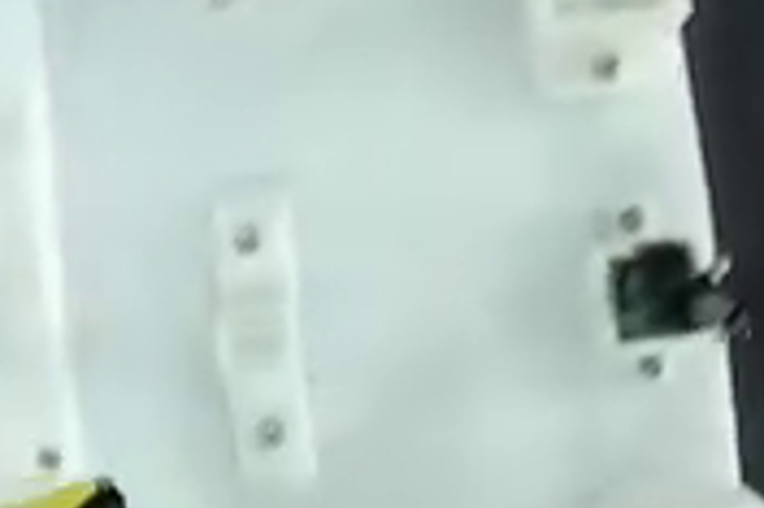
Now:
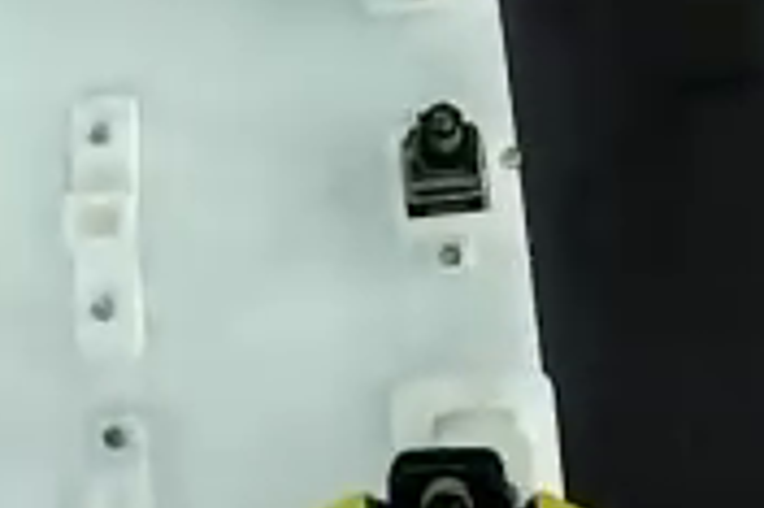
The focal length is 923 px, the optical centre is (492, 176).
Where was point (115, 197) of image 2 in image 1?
[271, 311]
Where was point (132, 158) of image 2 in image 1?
[287, 266]
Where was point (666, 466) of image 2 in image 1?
out of view
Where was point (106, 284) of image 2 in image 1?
[269, 406]
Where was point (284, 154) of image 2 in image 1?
[461, 259]
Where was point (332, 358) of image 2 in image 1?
[523, 474]
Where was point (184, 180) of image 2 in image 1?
[350, 290]
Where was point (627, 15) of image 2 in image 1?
out of view
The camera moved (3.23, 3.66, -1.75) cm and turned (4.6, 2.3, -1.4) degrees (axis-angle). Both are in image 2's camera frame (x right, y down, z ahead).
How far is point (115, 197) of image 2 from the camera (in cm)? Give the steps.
Match in image 1: (271, 311)
Lens distortion: too large to triangulate
Depth by eye ≈ 19.6 cm
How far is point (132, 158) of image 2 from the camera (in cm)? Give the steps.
Match in image 1: (287, 266)
Lens distortion: too large to triangulate
Depth by eye ≈ 19.9 cm
